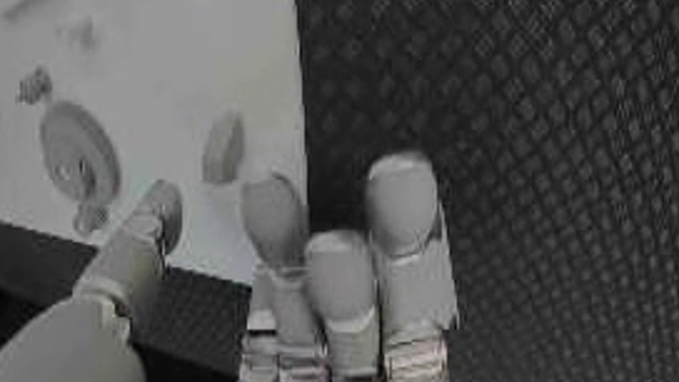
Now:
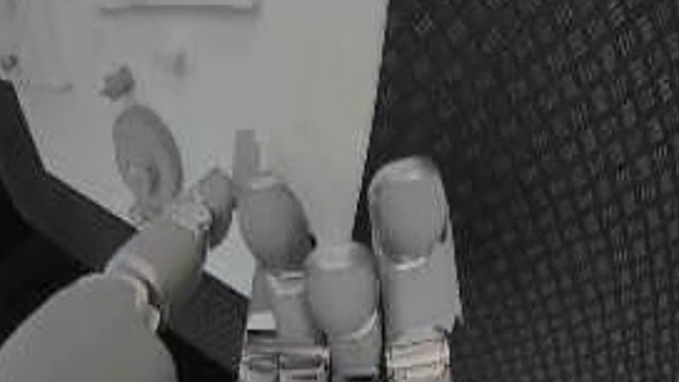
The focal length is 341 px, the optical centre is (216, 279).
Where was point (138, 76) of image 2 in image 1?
[53, 71]
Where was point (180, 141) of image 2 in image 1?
[107, 124]
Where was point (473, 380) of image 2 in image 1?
[480, 281]
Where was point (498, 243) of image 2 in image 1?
[472, 99]
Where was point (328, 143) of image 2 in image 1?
[255, 55]
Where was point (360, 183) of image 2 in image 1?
[301, 87]
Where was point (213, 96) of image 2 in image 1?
[127, 57]
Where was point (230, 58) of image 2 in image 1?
[134, 6]
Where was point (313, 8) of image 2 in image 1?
out of view
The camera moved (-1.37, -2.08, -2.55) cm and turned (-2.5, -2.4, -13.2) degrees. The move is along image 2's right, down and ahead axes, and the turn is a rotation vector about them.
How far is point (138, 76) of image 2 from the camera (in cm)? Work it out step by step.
Match in image 1: (53, 71)
Lens distortion: too large to triangulate
Depth by eye ≈ 19.3 cm
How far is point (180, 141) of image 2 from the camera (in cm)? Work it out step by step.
Match in image 1: (107, 124)
Lens distortion: too large to triangulate
Depth by eye ≈ 20.4 cm
